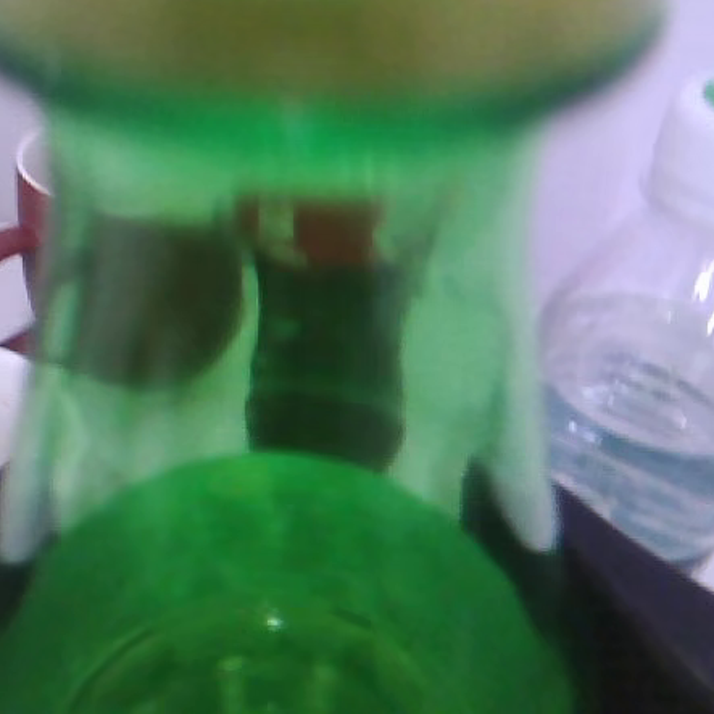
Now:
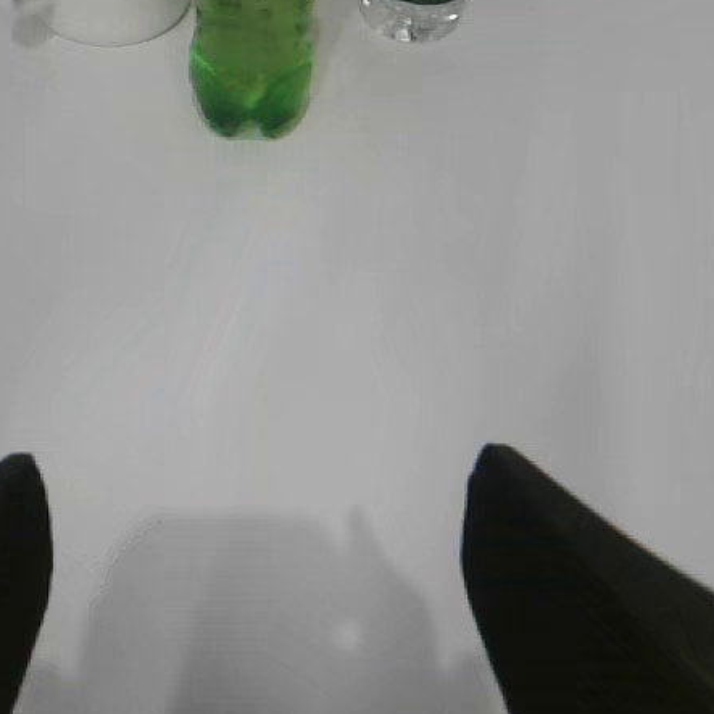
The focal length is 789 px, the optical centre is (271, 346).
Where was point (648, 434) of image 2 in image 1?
out of view
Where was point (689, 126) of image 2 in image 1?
out of view
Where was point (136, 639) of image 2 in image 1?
out of view
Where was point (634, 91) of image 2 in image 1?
out of view
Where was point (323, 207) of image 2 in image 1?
out of view
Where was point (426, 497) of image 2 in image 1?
out of view
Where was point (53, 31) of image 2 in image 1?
out of view
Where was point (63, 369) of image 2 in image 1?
out of view
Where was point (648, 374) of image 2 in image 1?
out of view
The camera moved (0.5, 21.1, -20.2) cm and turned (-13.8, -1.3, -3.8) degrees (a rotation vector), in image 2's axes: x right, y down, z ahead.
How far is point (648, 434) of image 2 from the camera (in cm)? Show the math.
In image 1: out of view, so can't triangulate
Estimated depth ≈ 29.5 cm
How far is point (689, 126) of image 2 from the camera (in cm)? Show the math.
In image 1: out of view, so can't triangulate
Estimated depth ≈ 38.3 cm
